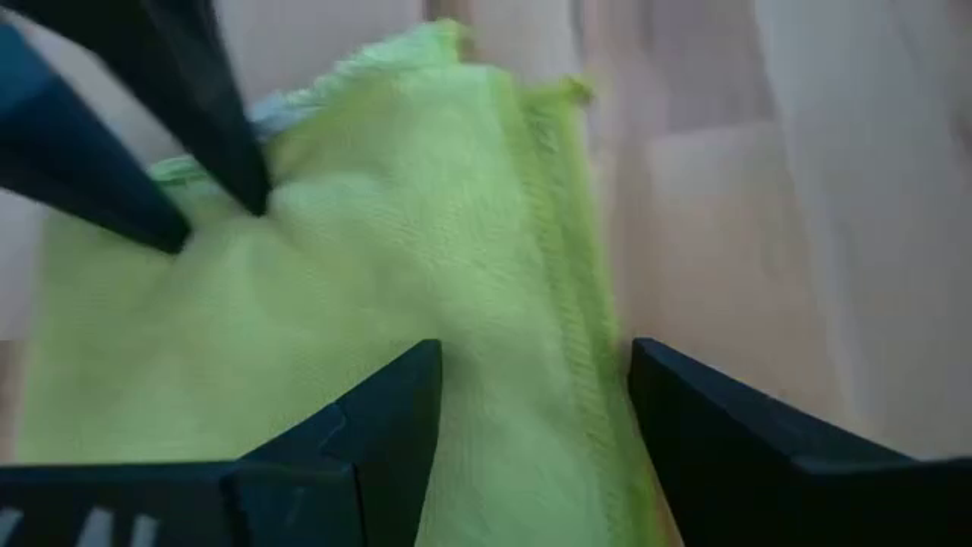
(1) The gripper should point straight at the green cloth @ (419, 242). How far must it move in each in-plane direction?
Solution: left 27 mm, up 22 mm
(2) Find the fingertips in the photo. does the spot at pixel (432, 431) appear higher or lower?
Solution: lower
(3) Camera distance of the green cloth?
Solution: ~117 mm
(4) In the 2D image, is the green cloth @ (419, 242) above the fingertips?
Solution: yes
